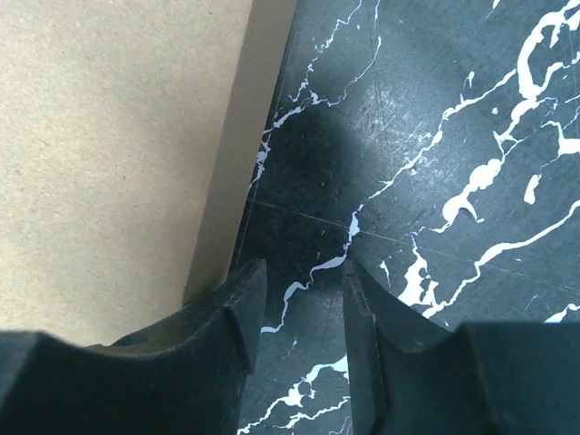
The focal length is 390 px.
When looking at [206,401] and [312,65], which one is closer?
[206,401]

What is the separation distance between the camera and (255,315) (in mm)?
128

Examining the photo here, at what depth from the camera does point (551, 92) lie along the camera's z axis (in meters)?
0.13

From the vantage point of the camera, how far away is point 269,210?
5.98 inches

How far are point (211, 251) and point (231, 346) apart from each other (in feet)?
0.19

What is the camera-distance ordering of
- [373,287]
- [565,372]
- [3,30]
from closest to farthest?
[565,372] < [373,287] < [3,30]

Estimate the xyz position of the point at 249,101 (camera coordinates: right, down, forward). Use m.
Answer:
(-0.013, -0.039, 0.134)

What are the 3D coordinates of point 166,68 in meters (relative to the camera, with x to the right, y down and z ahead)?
(-0.040, -0.048, 0.131)

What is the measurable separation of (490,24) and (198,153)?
0.355 ft

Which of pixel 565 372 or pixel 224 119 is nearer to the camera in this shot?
pixel 565 372

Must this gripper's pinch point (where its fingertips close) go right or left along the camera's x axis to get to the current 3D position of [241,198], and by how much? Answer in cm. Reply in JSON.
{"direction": "left", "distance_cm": 2.2}

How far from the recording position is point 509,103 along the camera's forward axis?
0.13 metres

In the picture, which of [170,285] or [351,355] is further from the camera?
[170,285]

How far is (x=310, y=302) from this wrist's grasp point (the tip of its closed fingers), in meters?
0.02

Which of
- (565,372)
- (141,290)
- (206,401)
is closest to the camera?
(565,372)

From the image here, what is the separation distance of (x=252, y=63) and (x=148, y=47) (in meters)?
0.03

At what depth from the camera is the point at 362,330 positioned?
87 mm

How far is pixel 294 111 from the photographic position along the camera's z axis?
0.14 meters

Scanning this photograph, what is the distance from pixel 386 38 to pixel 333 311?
0.346 ft

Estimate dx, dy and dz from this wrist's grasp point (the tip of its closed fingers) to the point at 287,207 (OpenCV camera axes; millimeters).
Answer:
(-5, -23, 2)

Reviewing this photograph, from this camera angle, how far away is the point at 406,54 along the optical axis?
13.2 cm

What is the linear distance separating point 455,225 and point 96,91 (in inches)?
5.33

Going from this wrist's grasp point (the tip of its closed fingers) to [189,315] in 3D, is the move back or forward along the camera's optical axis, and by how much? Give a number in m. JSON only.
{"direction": "back", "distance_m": 0.058}

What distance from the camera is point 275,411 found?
0.18m

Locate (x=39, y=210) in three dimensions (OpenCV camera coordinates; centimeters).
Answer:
(-9.0, -0.2, 14.8)

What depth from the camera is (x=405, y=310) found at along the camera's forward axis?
0.296 ft

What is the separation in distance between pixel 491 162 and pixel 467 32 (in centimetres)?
4.6
